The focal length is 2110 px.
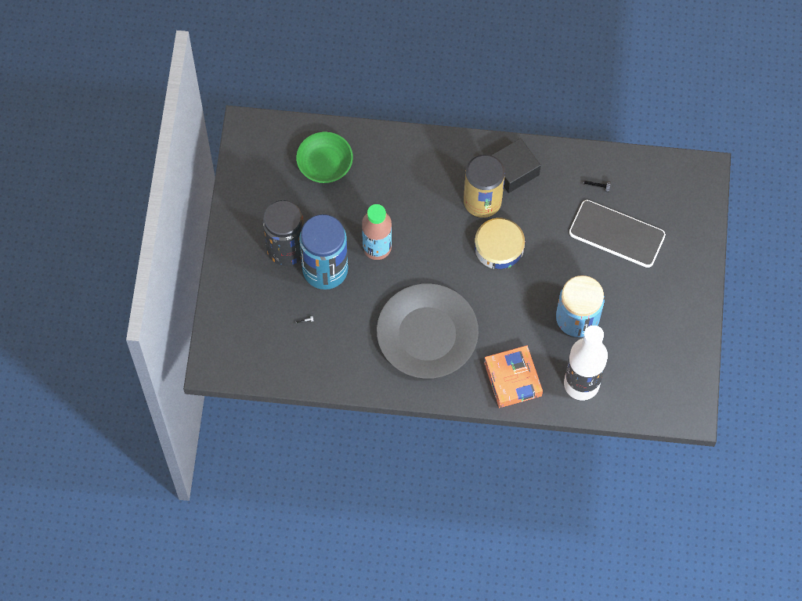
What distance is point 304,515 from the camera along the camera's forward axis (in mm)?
4114

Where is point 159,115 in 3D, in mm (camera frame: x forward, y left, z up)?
(4435, 507, 389)

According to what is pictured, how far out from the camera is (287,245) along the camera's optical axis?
3.520 metres

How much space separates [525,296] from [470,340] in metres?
0.130

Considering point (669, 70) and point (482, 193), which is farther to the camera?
point (669, 70)

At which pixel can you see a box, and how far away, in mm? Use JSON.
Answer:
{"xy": [513, 376], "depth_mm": 3504}

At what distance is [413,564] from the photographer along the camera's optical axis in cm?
407.9

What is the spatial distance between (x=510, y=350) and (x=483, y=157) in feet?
1.074

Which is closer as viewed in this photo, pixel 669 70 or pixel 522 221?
pixel 522 221

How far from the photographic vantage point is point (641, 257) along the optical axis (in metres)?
3.606

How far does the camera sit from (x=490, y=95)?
14.617 feet

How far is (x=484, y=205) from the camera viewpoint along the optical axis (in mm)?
3589

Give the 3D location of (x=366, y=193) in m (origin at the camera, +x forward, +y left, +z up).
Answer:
(3.658, 0.059, 0.185)

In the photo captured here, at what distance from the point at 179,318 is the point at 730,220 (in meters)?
1.249

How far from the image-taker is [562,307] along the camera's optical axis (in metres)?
3.486

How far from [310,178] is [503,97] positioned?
0.918m

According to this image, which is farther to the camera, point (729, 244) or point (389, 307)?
point (729, 244)

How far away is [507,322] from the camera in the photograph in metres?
3.571
